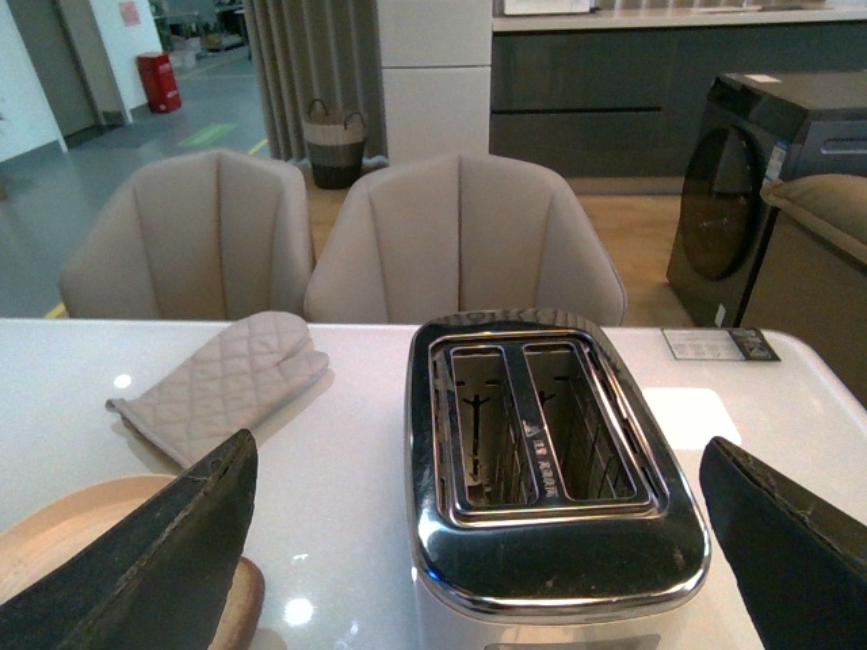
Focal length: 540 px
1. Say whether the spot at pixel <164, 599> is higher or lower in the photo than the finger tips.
lower
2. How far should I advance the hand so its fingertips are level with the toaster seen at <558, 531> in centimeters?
10.7
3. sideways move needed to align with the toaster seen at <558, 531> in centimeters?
5.4 right
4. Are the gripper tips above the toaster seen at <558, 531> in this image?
yes
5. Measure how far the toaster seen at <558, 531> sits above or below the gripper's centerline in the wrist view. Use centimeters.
15.1 down
